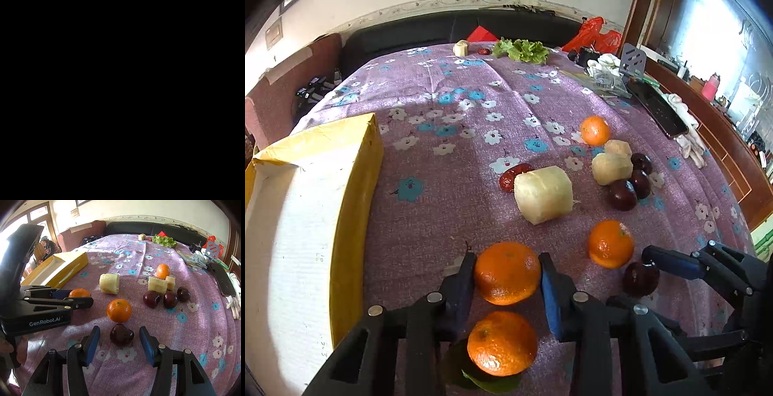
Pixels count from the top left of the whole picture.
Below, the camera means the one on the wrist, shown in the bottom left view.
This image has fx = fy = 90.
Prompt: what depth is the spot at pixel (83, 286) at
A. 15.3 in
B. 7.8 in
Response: B. 7.8 in

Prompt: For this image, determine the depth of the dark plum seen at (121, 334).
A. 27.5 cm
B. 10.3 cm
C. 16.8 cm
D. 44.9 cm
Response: B. 10.3 cm

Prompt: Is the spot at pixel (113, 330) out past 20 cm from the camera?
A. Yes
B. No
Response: B. No

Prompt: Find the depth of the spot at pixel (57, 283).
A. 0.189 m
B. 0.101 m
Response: A. 0.189 m

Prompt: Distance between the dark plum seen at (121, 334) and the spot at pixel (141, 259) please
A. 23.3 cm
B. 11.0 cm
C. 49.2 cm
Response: A. 23.3 cm

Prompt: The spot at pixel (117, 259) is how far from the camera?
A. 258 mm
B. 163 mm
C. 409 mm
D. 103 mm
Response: A. 258 mm

